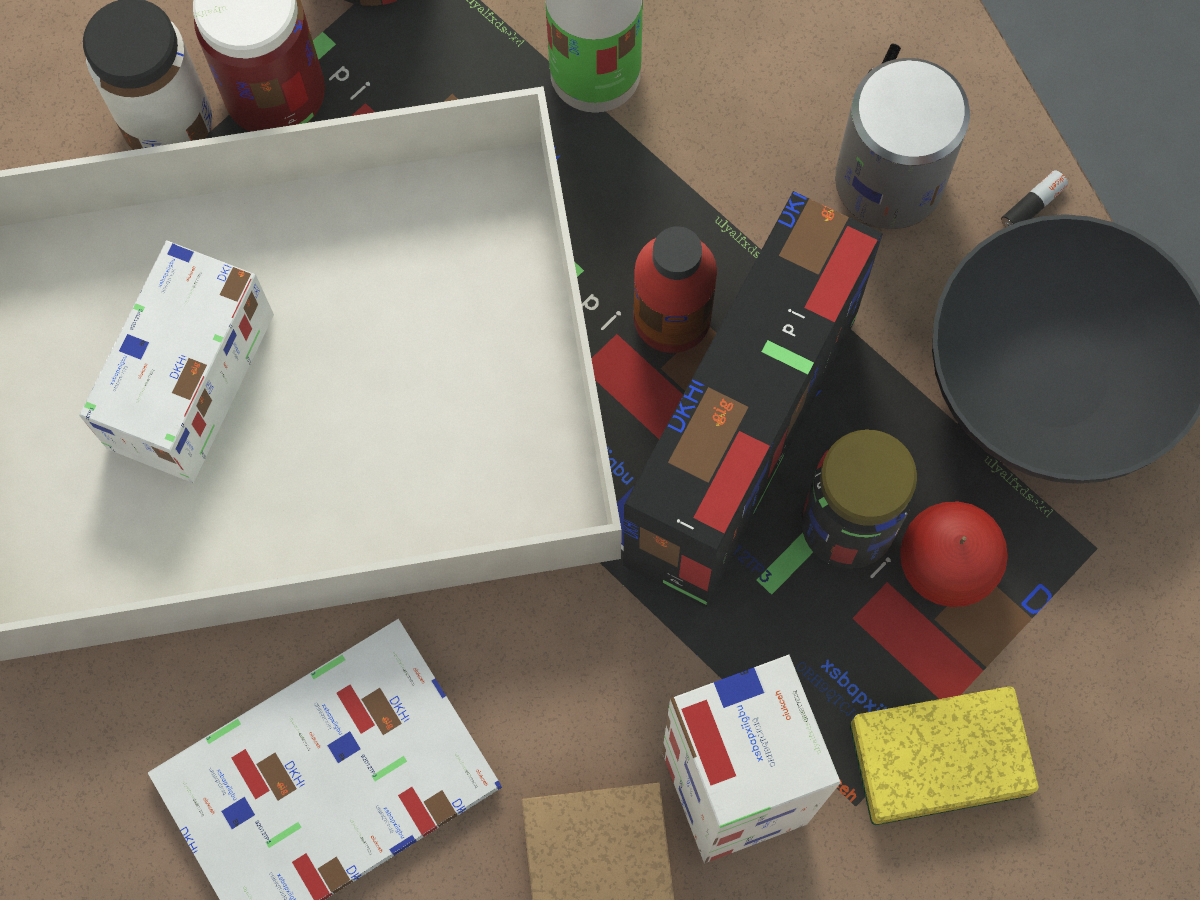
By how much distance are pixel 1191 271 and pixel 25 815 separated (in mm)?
1369

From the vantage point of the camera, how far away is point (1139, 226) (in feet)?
7.065

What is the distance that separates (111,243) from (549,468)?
0.334 m

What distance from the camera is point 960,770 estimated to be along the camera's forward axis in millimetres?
1244

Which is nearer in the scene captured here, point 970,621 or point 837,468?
point 837,468

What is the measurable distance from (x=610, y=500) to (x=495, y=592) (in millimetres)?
113

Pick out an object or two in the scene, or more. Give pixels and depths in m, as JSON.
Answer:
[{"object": "sponge", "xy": [943, 755], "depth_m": 1.246}, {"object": "book", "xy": [326, 776], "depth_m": 1.260}]

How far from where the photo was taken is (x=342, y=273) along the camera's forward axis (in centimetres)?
136.6

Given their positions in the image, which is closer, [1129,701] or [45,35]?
[1129,701]

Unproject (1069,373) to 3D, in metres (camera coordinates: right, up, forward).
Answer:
(0.307, 0.050, 1.341)

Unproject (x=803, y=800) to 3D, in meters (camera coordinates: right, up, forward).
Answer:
(0.108, -0.187, 1.092)

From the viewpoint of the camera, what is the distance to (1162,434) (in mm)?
1296

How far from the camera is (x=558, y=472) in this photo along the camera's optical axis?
1.325 metres

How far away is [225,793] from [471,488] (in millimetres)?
246

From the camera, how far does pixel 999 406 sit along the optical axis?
52.50 inches

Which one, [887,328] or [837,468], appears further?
[887,328]

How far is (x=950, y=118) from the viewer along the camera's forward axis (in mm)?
1278

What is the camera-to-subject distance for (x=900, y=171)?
128.4 cm
